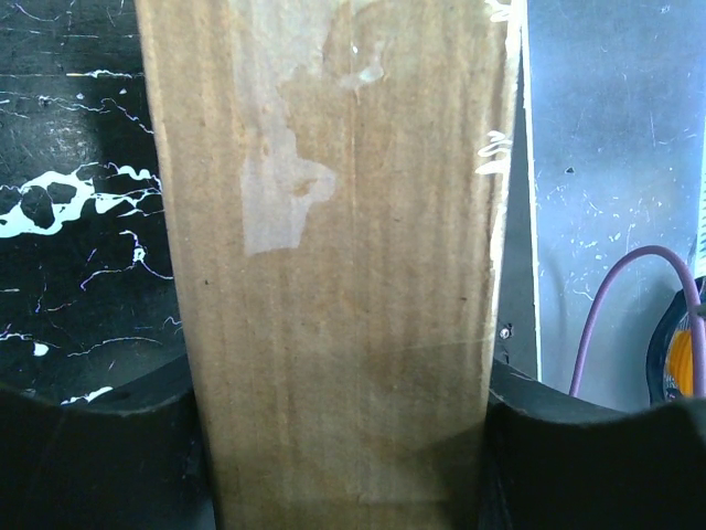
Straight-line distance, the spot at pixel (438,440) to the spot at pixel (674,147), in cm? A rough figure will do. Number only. 55
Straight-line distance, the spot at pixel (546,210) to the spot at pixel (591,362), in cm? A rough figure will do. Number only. 19
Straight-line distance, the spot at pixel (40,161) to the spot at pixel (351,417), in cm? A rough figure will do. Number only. 18
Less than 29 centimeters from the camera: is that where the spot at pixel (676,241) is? no
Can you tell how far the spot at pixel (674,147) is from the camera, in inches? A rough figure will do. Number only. 19
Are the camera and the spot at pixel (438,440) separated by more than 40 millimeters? yes
